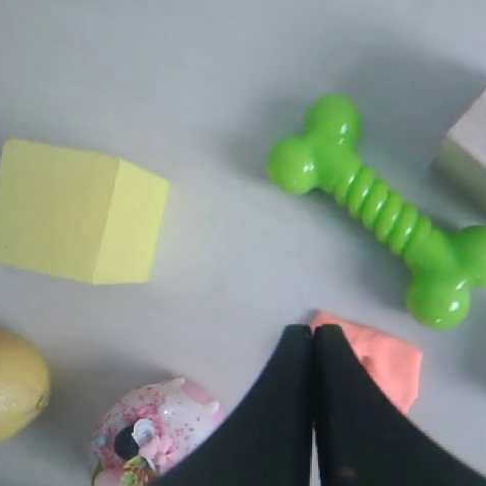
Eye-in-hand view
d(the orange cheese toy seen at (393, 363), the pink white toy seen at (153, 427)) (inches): 4.9
